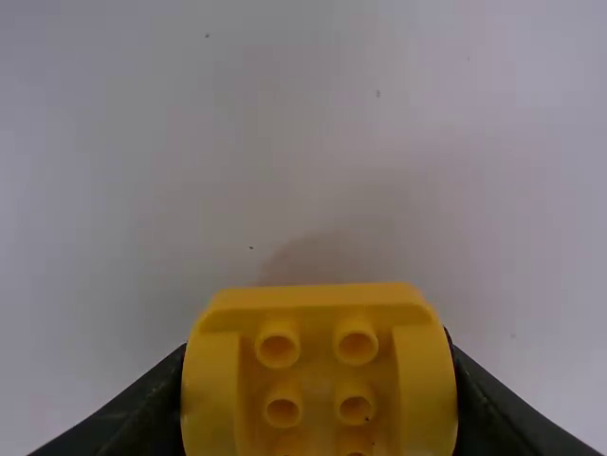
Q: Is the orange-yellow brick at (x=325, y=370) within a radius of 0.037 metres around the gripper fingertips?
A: Yes
